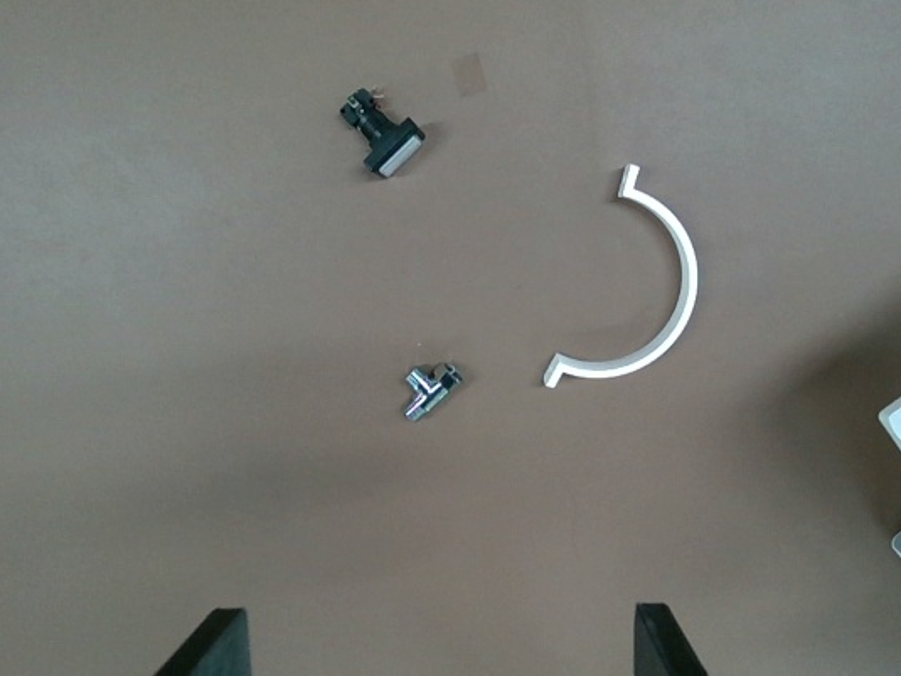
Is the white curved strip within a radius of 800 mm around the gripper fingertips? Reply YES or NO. YES
